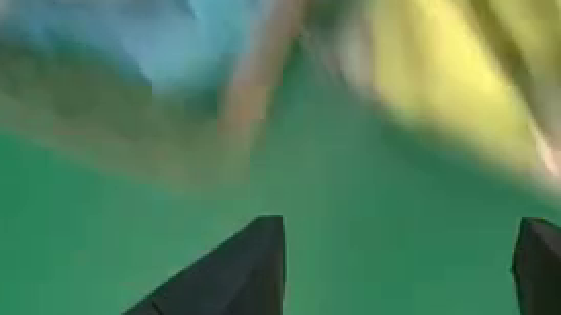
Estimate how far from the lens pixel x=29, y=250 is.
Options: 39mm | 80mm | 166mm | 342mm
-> 342mm
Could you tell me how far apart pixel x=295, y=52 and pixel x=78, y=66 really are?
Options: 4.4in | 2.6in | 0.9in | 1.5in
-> 4.4in
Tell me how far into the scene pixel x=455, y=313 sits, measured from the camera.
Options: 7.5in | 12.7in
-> 12.7in
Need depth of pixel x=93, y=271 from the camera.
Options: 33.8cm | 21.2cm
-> 33.8cm
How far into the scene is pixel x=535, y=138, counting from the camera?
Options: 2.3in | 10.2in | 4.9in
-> 10.2in
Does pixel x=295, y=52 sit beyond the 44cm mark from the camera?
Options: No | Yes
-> No
